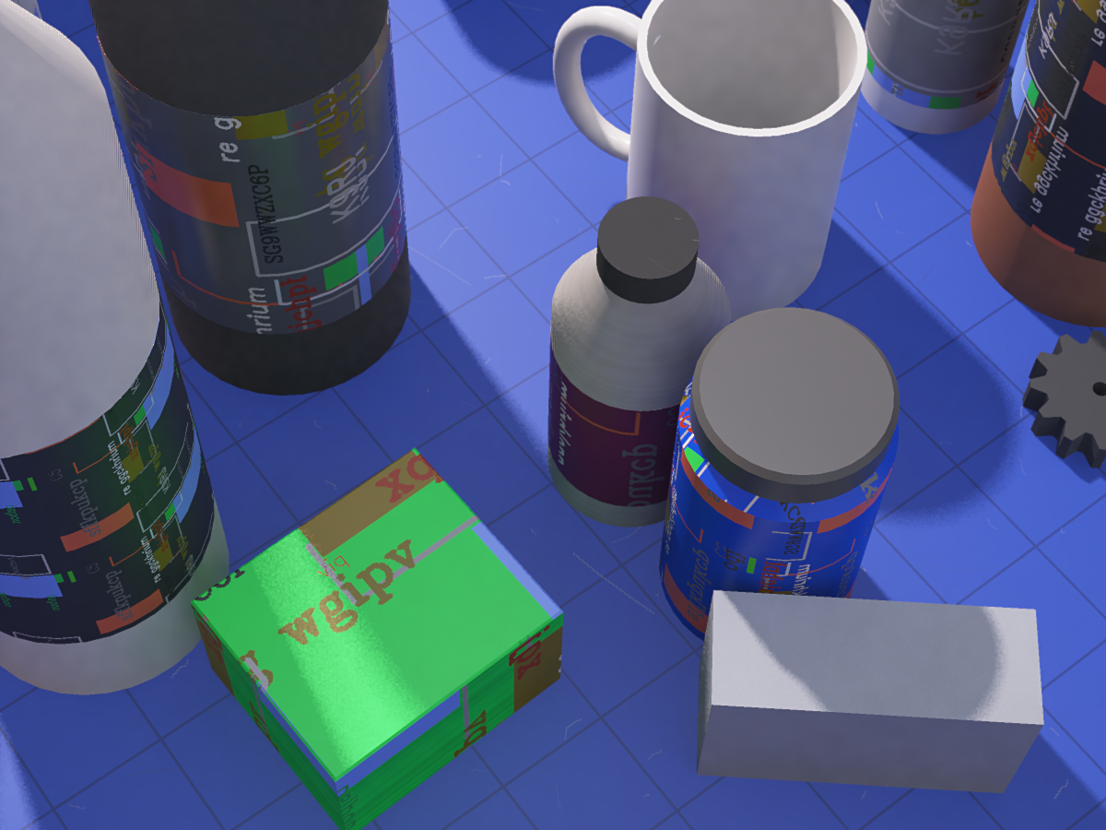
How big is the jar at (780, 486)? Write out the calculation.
True size ≈ 8.9 cm
Endpoints: (766, 593), (804, 308)
Size in pixels = √((804 - 766)² + (593 - 308)²) = 288 px
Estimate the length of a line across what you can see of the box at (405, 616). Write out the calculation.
True size ≈ 9.7 cm
Endpoints: (259, 728), (501, 544)
Size in pixels = √((501 - 259)² + (728 - 544)²) = 304 px
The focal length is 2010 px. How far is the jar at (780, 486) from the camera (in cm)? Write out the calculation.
Depth = focal length × true size / size in pixels = 2010 × 8.9 / 288 = 62.1 cm
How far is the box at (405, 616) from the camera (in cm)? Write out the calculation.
Depth = focal length × true size / size in pixels = 2010 × 9.7 / 304 = 64.1 cm
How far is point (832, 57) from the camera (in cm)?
69.2
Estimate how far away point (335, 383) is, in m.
0.717
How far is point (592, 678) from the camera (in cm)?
66.2
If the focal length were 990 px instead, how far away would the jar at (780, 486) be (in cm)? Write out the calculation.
Depth = focal length × true size / size in pixels = 990 × 8.9 / 288 = 30.6 cm
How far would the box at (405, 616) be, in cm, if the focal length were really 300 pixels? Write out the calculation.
Depth = focal length × true size / size in pixels = 300 × 9.7 / 304 = 9.6 cm
